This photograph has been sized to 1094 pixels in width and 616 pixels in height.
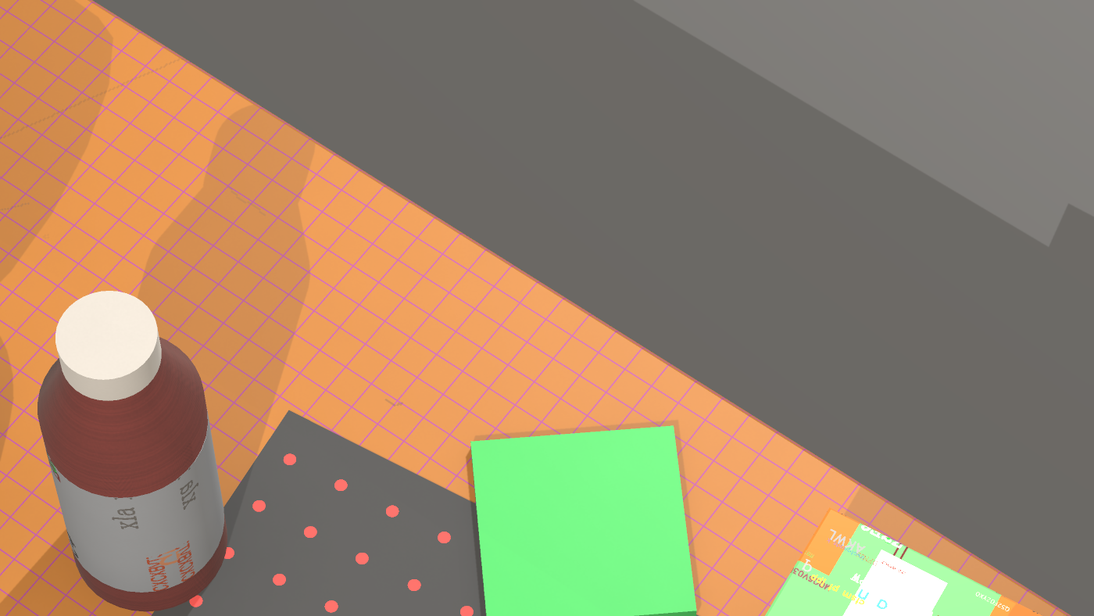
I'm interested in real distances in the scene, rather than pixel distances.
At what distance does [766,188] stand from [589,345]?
0.45 m

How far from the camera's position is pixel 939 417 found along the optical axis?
1653 millimetres

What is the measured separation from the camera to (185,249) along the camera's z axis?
117.5 centimetres

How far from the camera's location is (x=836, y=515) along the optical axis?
104.3 centimetres

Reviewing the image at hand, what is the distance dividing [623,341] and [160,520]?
188 millimetres

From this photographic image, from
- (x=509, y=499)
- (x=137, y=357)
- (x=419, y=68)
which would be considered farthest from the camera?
(x=419, y=68)

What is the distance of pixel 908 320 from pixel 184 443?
0.64 m

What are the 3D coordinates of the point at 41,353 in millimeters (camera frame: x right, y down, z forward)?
(-172, 16, 1154)

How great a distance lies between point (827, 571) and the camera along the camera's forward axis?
1034mm

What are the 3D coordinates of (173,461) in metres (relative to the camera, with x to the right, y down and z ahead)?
(-0.113, 0.046, 1.027)

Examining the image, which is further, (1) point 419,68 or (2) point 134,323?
(1) point 419,68

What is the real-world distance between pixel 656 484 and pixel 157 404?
19.2 centimetres

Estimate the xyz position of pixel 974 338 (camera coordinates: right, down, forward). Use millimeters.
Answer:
(198, 14, 1575)

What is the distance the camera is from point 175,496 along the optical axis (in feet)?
3.43

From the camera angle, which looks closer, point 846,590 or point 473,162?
point 846,590

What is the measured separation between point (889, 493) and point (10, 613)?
73.1cm

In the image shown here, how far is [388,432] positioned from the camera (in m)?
1.14

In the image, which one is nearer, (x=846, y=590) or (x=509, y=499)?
(x=846, y=590)

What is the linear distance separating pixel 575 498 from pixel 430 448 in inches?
2.09

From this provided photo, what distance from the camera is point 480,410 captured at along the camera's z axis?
3.756ft

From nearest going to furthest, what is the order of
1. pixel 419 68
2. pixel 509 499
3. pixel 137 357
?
pixel 137 357, pixel 509 499, pixel 419 68

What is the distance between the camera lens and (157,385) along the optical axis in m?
1.01

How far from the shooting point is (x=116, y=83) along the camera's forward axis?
3.966 feet
